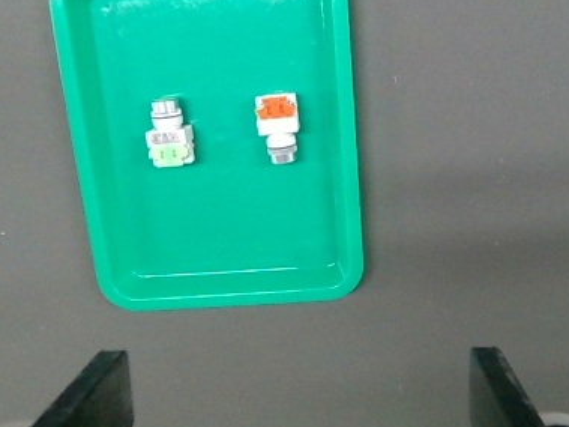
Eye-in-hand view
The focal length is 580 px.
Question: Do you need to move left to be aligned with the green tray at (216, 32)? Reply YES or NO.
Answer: YES.

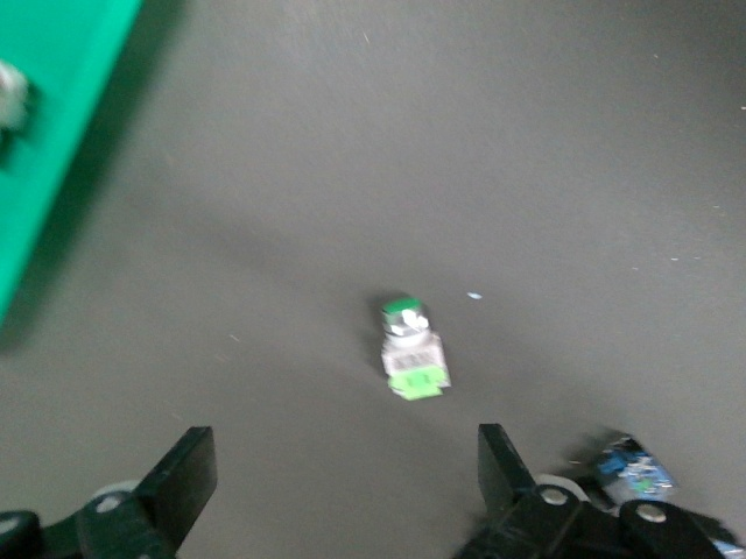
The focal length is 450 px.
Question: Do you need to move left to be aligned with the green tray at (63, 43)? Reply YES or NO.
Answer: YES.

